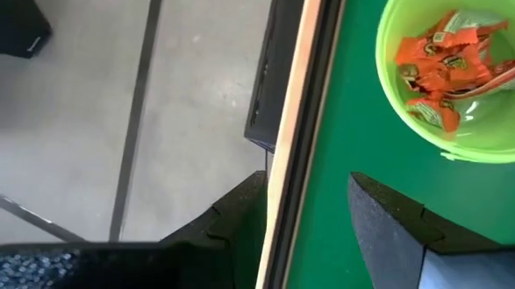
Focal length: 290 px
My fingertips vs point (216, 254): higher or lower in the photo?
The fingertips are higher in the photo.
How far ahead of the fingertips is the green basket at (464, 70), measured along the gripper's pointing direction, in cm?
Roughly 14.7 cm ahead of the tips.
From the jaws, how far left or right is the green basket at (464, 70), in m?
Roughly 0.143 m right for the green basket at (464, 70).
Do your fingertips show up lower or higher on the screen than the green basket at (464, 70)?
The fingertips are lower in the picture.
